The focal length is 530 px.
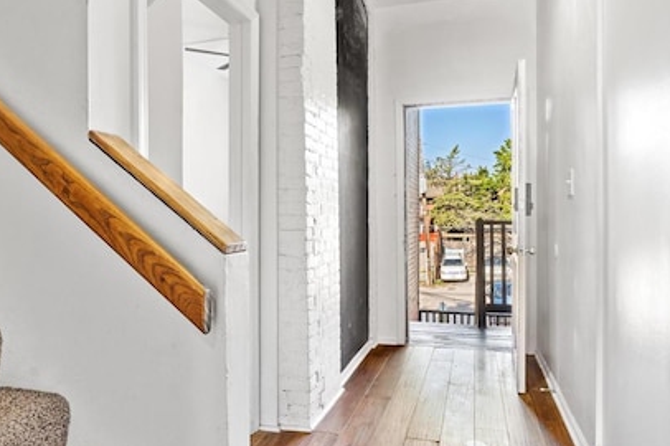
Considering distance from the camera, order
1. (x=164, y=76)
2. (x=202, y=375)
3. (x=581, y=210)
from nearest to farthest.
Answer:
(x=202, y=375), (x=581, y=210), (x=164, y=76)

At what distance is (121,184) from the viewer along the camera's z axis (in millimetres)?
1449

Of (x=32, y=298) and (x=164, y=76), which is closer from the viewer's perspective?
(x=32, y=298)

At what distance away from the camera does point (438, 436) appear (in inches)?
101

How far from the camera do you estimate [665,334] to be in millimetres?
1441

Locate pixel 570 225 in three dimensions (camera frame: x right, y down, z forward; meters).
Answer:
(1.25, 0.02, 2.77)

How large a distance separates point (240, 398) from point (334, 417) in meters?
1.59

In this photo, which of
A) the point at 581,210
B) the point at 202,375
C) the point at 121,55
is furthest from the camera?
the point at 581,210

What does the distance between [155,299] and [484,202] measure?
6.72 m

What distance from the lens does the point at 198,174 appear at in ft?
18.8

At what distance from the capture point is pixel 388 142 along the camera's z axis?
455 centimetres

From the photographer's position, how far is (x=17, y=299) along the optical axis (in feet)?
5.04

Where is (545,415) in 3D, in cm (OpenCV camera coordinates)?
(115, 105, 283)

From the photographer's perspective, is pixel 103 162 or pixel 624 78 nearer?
pixel 103 162

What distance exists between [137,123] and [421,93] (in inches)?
125

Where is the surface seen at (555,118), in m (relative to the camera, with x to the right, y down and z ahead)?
(1.38, -0.65, 3.29)

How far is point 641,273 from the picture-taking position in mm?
1647

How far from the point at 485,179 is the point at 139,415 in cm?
678

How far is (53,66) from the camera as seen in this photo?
1520 mm

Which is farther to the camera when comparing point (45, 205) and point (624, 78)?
point (624, 78)

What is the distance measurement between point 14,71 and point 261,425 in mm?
1956

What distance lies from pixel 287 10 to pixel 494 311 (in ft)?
12.4

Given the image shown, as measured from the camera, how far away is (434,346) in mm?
4385
